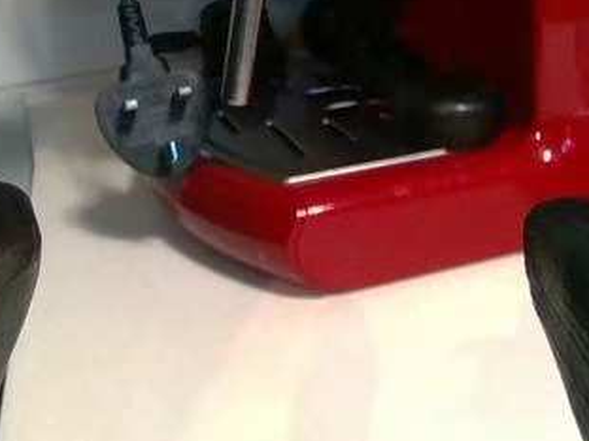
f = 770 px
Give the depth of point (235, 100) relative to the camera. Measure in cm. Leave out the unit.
27.7
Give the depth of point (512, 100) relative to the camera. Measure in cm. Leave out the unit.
30.5
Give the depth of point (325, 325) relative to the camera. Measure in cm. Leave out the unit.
27.6
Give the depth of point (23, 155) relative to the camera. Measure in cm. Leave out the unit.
47.6
